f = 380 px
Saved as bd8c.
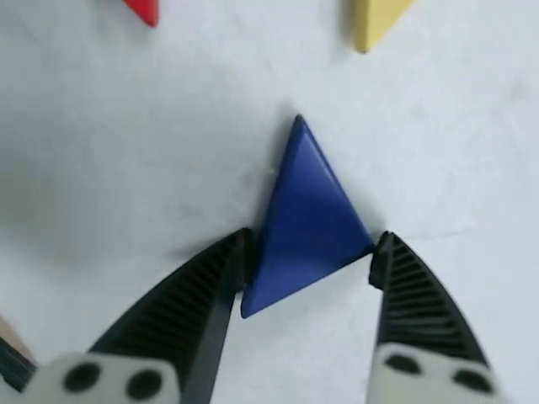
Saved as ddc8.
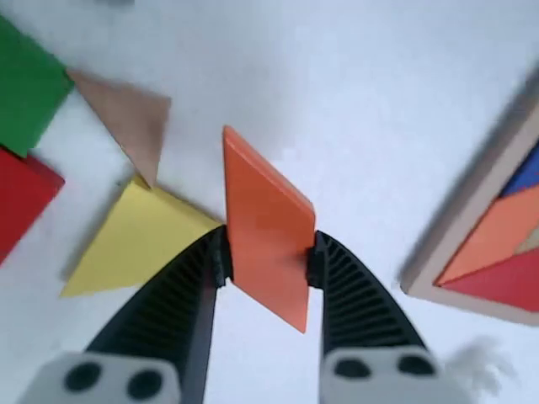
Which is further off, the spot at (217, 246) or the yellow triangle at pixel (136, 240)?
the yellow triangle at pixel (136, 240)
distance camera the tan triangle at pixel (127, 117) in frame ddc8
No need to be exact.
13 cm
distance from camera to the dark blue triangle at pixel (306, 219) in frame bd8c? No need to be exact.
12 cm
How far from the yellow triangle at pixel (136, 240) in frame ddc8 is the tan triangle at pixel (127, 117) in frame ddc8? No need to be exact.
5 cm
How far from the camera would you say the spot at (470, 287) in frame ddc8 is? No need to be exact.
19 cm
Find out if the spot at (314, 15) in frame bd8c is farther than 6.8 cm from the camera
yes
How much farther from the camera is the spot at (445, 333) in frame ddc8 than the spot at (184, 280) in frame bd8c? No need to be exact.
10 cm
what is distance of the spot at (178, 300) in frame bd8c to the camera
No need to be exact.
10 cm
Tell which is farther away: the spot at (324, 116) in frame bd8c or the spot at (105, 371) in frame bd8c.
the spot at (324, 116) in frame bd8c
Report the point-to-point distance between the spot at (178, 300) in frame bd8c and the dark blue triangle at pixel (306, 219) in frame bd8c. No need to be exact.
5 cm
